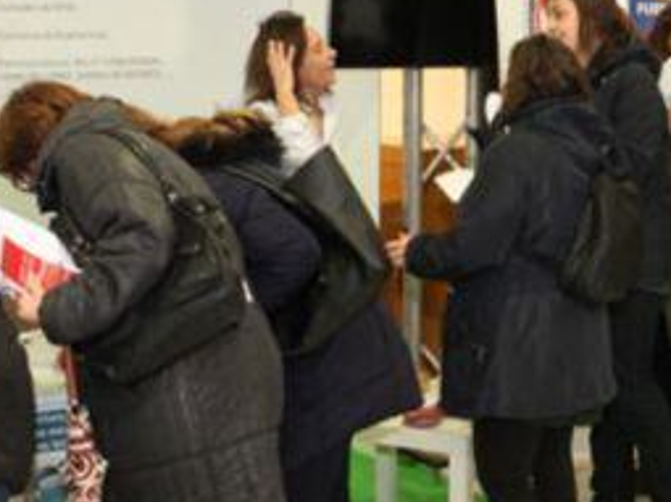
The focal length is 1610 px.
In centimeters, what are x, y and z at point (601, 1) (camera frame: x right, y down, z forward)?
(65, -61, 392)

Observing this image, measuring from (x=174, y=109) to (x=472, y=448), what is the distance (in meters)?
1.85

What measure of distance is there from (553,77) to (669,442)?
4.09ft

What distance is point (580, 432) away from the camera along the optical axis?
530cm

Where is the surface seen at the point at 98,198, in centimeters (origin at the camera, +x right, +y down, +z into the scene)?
(-39, -9, 268)

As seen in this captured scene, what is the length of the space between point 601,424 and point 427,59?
3.92ft

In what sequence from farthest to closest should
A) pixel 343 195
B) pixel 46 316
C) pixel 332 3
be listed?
pixel 332 3
pixel 343 195
pixel 46 316

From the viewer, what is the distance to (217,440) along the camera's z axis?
2.80 m

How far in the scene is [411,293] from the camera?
4.88 meters

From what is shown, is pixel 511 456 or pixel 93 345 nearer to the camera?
pixel 93 345

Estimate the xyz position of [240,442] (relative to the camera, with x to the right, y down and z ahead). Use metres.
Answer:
(-0.16, 0.34, 2.82)

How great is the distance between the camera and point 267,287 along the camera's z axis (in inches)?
124

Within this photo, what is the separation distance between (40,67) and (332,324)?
6.89ft

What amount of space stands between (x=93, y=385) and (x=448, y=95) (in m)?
9.99

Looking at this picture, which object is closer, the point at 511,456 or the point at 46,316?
the point at 46,316

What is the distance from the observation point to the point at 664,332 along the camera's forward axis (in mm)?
4635

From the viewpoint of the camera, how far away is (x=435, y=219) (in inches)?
227

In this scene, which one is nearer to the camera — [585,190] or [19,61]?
[585,190]

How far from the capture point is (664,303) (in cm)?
431

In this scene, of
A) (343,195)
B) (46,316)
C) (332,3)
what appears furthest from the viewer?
(332,3)

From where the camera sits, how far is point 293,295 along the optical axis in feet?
10.5

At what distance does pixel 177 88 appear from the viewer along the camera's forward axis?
5.26 m

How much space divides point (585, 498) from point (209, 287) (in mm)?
2413
